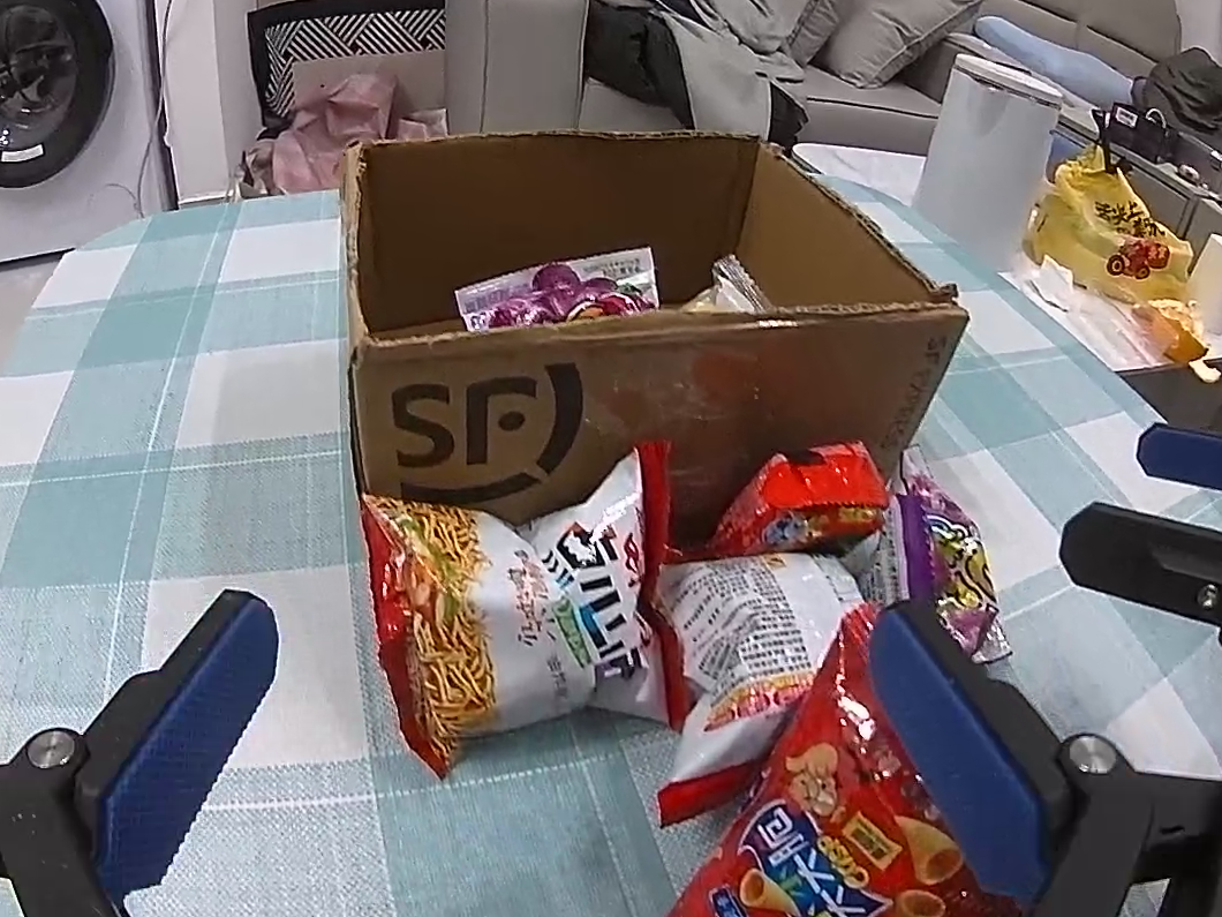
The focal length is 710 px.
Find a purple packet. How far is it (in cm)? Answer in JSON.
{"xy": [563, 288], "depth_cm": 28.6}
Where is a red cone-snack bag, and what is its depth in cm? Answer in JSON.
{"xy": [834, 836], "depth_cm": 12.7}
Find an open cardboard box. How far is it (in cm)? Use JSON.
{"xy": [661, 386], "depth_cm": 21.3}
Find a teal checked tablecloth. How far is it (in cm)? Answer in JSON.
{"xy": [130, 421], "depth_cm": 30.8}
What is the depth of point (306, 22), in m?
1.752
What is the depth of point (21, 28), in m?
1.054
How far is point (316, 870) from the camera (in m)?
0.165
